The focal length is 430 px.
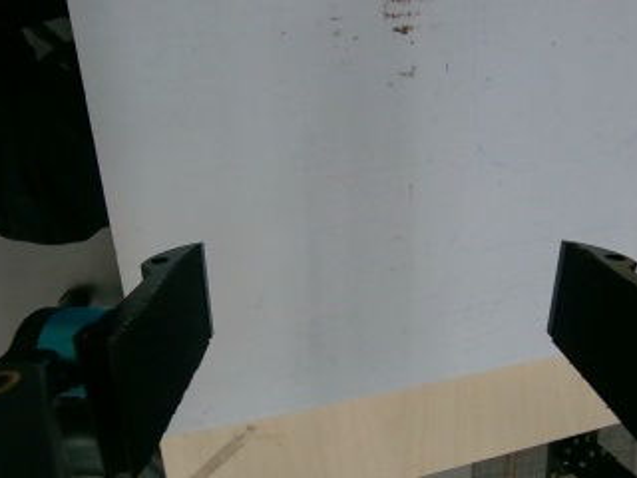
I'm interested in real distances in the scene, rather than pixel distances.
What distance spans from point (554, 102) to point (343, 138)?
195 millimetres

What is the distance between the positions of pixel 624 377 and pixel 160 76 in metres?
0.32

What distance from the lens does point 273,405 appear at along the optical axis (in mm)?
377

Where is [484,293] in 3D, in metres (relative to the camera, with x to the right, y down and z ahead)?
(0.154, 0.051, 0.394)

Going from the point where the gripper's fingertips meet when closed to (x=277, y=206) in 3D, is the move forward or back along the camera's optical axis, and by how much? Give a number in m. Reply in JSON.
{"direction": "forward", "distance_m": 0.233}

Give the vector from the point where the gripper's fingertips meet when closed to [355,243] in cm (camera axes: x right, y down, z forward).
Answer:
(1.8, -0.4, 25.1)

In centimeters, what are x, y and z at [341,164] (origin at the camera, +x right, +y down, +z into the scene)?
(1.9, -6.0, 34.9)

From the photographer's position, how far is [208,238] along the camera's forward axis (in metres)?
0.34

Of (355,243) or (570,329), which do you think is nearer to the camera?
(570,329)

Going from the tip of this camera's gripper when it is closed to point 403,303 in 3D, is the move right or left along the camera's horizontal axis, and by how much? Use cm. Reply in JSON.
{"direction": "right", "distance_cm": 6.2}

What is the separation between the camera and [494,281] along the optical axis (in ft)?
1.29

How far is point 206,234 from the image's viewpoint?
0.34 m

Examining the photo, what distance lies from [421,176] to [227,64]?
0.18 metres

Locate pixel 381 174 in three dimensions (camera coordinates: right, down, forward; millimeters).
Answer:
(52, -53, 356)

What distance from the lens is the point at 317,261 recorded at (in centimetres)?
36.0

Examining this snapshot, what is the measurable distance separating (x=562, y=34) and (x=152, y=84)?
34.0 centimetres

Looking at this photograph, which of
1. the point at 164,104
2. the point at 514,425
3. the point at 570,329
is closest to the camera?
the point at 570,329

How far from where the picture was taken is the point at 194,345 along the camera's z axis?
0.09 meters

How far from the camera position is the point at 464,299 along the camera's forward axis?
15.43 inches

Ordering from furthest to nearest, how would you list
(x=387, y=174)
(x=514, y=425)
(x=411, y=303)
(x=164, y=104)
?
(x=514, y=425) > (x=411, y=303) > (x=387, y=174) > (x=164, y=104)

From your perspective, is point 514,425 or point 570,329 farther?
point 514,425

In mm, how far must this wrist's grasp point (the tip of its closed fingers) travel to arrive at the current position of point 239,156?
244

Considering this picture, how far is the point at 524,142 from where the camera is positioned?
0.38 meters

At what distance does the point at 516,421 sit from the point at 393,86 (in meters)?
0.37

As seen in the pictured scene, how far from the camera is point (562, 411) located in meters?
0.46

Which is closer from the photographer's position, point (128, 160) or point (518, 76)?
point (128, 160)

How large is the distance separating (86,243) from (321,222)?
31.11 inches
